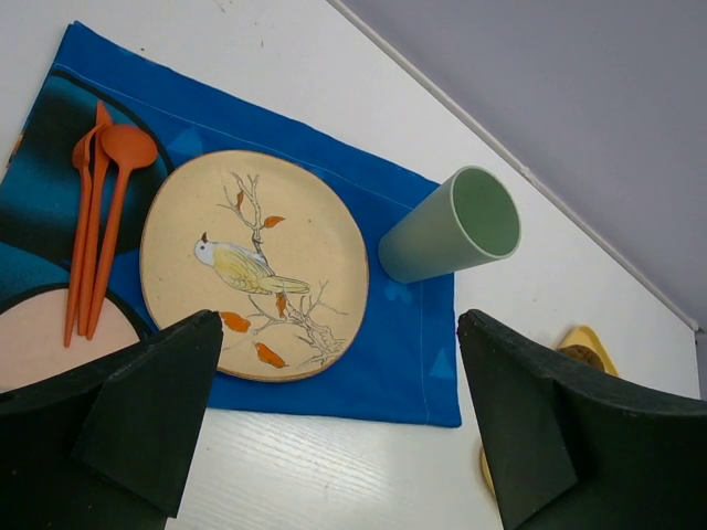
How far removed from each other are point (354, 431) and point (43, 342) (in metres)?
0.250

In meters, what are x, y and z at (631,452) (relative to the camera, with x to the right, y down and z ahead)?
(0.038, 0.025, 0.059)

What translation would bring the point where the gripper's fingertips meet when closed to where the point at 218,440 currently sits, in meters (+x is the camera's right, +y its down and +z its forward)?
(-0.099, 0.111, 0.175)

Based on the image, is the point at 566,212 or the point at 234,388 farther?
the point at 566,212

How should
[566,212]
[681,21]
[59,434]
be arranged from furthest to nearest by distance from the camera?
[566,212], [681,21], [59,434]

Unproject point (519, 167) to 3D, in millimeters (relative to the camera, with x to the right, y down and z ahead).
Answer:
(256, -163, 675)

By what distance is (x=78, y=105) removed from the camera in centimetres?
34.0

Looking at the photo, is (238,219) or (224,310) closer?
(224,310)

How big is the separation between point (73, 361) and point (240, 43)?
0.348 m

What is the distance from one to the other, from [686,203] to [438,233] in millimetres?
519

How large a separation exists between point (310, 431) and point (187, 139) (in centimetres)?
27.7

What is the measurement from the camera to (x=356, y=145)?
0.496m

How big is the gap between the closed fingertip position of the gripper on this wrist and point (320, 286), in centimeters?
25.3

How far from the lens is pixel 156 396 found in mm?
102

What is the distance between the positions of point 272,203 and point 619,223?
2.017 feet

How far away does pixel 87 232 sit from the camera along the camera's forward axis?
1.021ft

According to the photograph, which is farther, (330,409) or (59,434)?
(330,409)

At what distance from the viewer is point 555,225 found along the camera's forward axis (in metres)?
0.679

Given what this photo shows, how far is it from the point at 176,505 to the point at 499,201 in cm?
36.8

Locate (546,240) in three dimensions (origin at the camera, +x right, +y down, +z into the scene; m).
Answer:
(0.288, -0.047, 0.653)

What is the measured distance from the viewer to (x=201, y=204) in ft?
1.187

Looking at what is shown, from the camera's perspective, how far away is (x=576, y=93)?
0.572m

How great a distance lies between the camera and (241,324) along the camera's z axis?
0.351 m

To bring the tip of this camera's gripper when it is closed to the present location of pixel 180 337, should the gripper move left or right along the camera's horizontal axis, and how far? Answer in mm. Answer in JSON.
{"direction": "left", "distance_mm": 41}

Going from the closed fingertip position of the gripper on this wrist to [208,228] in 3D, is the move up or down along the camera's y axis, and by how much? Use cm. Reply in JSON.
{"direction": "up", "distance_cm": 5.2}

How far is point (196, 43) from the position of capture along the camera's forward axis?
42.1 cm

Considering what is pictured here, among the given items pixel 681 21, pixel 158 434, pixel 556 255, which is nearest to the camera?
pixel 158 434
